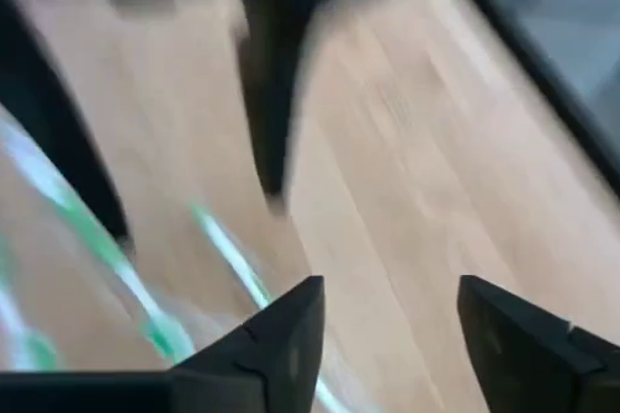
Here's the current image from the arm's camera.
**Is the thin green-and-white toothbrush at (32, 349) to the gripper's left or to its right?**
left

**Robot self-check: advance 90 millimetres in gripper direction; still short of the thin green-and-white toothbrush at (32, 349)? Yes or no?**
no

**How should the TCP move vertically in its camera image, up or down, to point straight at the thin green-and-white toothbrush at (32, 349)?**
down

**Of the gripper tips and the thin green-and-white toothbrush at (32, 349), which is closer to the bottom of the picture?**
the thin green-and-white toothbrush at (32, 349)

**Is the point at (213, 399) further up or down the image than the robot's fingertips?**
down

